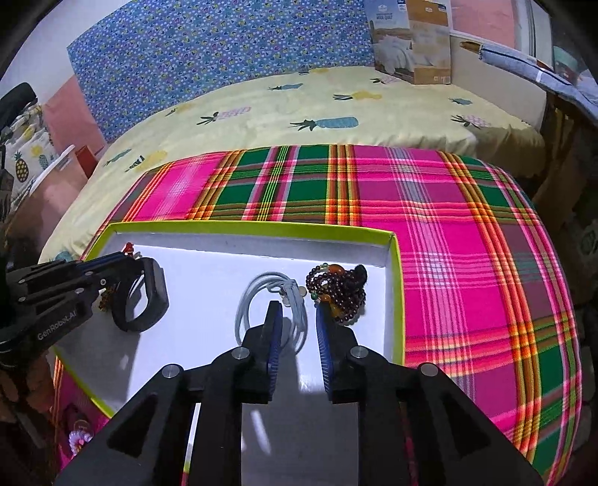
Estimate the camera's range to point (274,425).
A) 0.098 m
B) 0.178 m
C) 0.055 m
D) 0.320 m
A
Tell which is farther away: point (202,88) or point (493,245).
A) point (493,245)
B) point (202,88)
B
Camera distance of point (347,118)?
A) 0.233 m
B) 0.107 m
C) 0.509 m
C
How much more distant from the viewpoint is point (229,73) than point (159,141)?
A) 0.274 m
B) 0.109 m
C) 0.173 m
A
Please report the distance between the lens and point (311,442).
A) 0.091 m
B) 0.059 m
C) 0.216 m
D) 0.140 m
A
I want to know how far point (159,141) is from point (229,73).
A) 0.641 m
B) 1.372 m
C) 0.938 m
A
